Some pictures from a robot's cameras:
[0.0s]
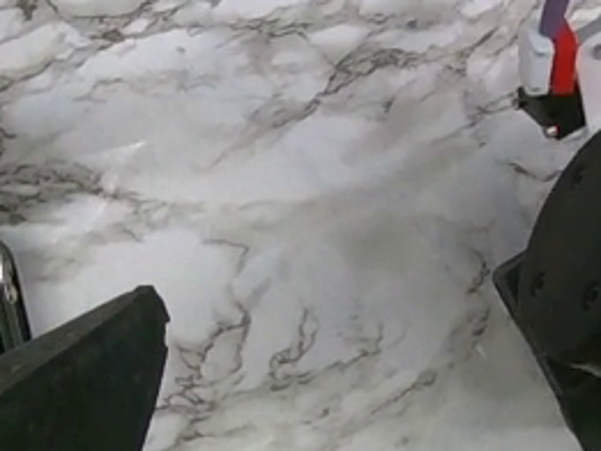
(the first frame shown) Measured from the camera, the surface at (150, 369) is 153 mm away.
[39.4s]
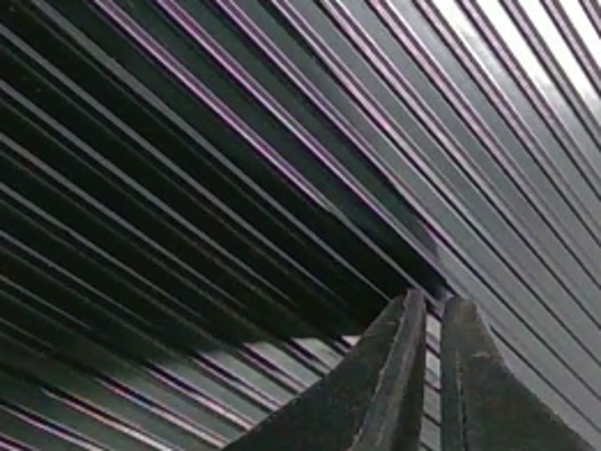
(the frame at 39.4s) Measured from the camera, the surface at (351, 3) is 122 mm away.
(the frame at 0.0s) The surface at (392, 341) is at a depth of 383 mm.
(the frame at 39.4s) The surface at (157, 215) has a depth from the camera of 130 mm.
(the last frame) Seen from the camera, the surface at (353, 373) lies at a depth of 108 mm.
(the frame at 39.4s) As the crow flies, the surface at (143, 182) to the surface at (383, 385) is 46 mm.
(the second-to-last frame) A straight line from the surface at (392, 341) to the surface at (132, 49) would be 158 mm long.
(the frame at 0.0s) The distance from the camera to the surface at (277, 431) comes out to 379 mm.
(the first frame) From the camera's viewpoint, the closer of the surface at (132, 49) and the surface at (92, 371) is the surface at (92, 371).
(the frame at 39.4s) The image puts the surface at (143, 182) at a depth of 128 mm.
